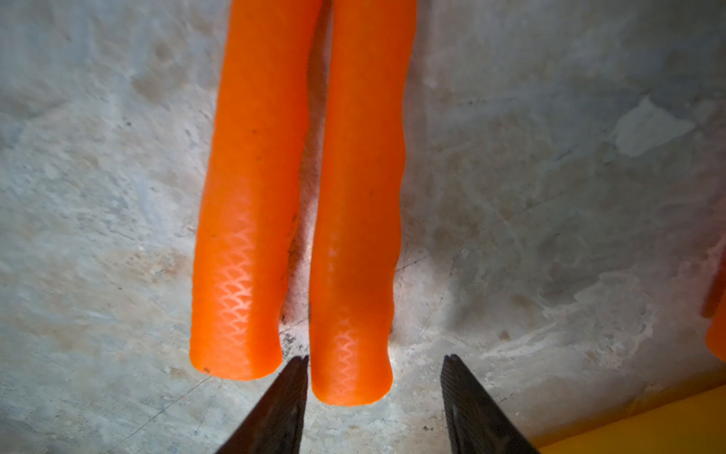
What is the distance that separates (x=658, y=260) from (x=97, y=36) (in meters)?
0.18

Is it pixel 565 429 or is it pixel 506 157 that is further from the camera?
pixel 565 429

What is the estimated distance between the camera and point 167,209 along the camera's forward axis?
88mm

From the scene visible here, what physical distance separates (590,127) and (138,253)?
0.511ft

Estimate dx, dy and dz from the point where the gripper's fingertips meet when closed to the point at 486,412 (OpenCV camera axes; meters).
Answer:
(0.030, -0.005, -0.028)

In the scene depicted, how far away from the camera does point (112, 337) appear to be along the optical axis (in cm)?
11.6

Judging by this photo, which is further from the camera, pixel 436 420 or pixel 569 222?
pixel 436 420

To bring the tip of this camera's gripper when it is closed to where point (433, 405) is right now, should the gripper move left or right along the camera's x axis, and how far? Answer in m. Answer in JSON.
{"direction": "right", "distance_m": 0.031}

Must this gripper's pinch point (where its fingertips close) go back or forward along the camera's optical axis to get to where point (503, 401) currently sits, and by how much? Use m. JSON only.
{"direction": "forward", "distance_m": 0.030}

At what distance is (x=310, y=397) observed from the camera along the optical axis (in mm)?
129

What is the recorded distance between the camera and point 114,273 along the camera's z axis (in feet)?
0.33

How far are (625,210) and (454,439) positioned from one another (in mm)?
89

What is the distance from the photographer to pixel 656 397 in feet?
0.39

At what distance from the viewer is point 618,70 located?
0.07m

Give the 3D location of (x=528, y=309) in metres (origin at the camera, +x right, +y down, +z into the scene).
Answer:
(0.062, 0.031, 0.100)

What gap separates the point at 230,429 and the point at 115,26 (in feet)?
0.57

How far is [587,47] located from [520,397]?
0.14m

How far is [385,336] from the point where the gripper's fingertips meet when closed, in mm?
16

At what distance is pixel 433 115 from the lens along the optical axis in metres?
0.07

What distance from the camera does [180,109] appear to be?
2.92 inches

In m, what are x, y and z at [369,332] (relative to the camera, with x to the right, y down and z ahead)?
(0.000, 0.033, 0.084)

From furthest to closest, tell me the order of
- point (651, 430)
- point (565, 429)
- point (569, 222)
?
1. point (565, 429)
2. point (651, 430)
3. point (569, 222)

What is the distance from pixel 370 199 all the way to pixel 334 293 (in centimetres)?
2.9

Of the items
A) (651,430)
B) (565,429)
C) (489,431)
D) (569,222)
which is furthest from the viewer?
(565,429)

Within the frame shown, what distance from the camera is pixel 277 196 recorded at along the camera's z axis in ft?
0.23

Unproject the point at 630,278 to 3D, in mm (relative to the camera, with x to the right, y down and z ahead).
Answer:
(95, 18, 93)

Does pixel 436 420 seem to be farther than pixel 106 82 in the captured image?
Yes
